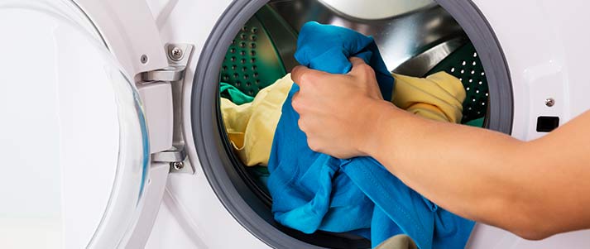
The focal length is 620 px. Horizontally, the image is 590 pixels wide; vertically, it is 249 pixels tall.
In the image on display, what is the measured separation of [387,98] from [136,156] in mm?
407

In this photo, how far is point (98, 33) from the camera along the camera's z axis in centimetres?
77

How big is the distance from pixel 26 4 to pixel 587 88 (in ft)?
2.35

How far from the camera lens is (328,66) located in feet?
3.05

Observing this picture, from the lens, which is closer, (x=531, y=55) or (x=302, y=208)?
(x=531, y=55)

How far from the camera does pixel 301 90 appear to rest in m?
0.86

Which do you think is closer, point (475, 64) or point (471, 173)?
point (471, 173)

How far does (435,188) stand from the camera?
25.1 inches

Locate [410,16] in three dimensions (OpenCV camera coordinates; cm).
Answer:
(22, -21, 120)

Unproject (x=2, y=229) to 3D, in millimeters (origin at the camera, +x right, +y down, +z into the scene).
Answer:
(-413, 148, 875)

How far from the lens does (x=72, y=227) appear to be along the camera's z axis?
0.85 m

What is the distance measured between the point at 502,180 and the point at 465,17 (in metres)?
0.30

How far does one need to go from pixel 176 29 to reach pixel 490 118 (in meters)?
0.45

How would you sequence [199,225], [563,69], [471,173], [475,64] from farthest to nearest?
1. [475,64]
2. [199,225]
3. [563,69]
4. [471,173]

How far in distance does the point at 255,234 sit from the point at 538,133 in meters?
0.43

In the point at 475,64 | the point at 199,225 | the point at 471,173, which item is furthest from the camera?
the point at 475,64

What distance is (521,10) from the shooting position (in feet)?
2.51

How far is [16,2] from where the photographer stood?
79cm

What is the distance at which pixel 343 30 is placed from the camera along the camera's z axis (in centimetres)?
101

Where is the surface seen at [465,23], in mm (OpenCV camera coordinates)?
(221, -131, 801)

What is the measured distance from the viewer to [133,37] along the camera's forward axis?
81cm

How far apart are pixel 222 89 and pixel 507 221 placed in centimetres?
77

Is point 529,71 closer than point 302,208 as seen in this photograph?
Yes
